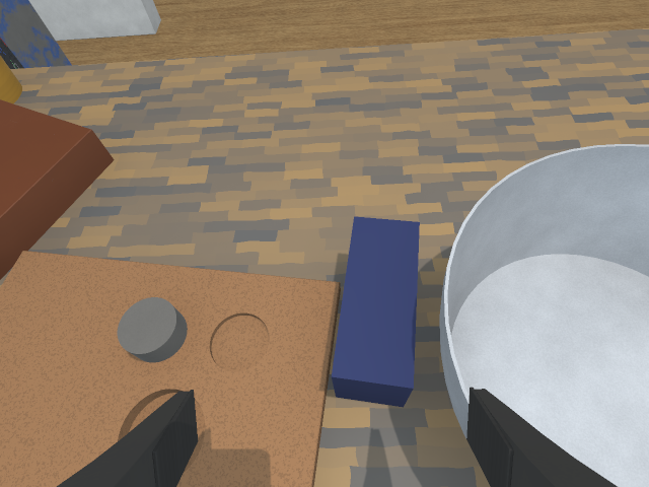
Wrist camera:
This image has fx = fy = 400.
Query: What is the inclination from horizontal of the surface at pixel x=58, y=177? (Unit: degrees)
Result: 90 deg
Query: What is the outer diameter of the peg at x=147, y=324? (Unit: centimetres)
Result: 2.9 cm
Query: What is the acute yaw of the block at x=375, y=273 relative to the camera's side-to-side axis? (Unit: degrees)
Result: 81 deg
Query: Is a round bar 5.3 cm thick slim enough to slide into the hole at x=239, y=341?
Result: no
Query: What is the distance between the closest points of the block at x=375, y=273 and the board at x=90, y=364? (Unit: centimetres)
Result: 0.5 cm
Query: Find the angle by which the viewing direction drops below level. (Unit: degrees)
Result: 58 deg
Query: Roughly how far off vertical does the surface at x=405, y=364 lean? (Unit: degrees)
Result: 90 deg
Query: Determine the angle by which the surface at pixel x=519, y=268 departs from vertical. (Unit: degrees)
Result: 90 deg
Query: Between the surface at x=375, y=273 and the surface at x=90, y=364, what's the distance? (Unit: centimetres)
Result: 15.2 cm
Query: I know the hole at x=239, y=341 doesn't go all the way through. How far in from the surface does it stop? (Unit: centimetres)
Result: 0.3 cm
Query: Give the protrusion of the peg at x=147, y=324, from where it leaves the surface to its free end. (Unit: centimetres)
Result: 1.5 cm
